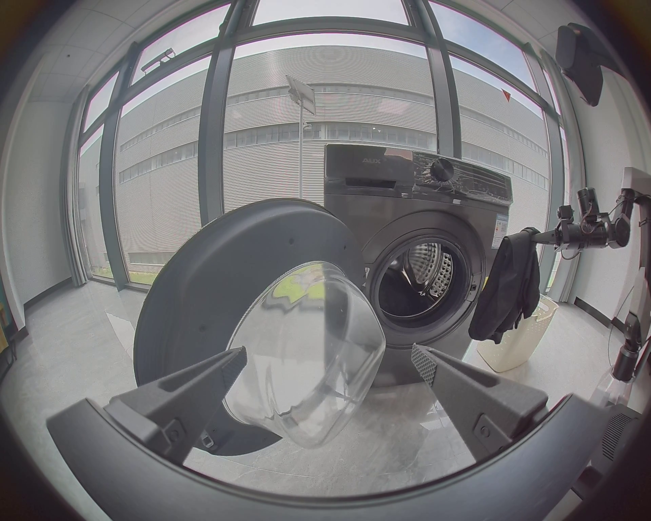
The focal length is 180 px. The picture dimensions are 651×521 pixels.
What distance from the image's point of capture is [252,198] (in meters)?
1.040

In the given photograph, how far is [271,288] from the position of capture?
0.633 feet

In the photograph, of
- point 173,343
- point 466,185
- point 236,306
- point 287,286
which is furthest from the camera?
point 466,185

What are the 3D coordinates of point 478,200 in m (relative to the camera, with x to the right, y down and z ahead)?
(0.422, -0.166, 0.374)

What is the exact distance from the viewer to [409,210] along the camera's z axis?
1.319 ft

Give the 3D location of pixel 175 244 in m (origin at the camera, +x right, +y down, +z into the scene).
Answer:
(-1.142, -0.121, 1.095)

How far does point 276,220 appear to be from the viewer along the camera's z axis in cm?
17.9

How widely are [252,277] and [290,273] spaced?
5.2 cm

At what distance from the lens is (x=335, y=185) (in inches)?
15.37

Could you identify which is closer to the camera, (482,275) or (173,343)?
(173,343)

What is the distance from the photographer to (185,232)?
1.060 metres

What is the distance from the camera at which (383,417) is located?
1.605 feet

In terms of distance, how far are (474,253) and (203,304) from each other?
0.634 meters

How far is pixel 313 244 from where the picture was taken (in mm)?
237

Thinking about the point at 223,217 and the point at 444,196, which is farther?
the point at 444,196

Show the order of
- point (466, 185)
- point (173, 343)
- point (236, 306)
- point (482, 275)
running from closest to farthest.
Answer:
point (173, 343) → point (236, 306) → point (466, 185) → point (482, 275)

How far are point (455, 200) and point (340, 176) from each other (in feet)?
1.017

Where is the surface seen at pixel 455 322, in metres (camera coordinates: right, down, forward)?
(0.455, 0.214, 0.507)

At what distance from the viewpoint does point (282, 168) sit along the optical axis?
0.976m

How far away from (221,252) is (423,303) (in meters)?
0.702

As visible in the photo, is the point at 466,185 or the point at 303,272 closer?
the point at 303,272

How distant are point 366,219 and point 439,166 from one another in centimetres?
23.7

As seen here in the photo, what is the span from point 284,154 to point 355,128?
45.3cm
